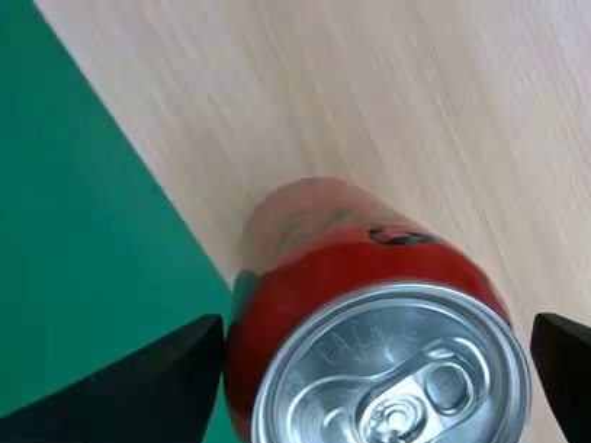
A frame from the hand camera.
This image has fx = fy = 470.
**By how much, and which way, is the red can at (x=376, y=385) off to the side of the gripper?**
4 millimetres left.

